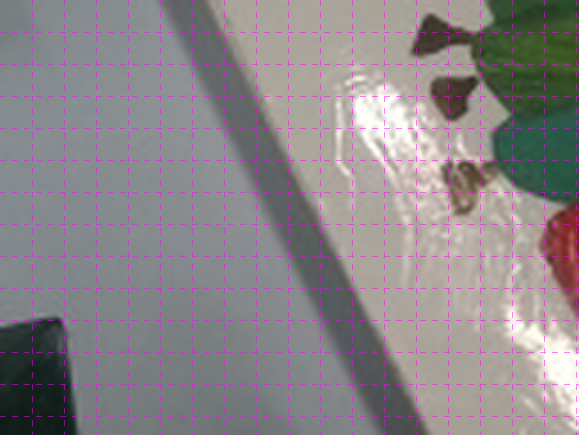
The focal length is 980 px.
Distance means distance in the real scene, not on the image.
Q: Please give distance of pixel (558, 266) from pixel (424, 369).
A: roughly 18 mm
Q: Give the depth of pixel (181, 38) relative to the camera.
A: roughly 143 mm
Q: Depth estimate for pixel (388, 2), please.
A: roughly 130 mm
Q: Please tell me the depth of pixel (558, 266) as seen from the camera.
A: roughly 97 mm
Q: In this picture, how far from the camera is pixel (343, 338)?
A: roughly 112 mm
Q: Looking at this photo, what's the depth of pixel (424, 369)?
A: roughly 103 mm
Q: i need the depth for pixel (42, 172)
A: roughly 135 mm
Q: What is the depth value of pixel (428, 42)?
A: roughly 126 mm
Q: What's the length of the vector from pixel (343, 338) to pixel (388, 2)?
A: roughly 46 mm
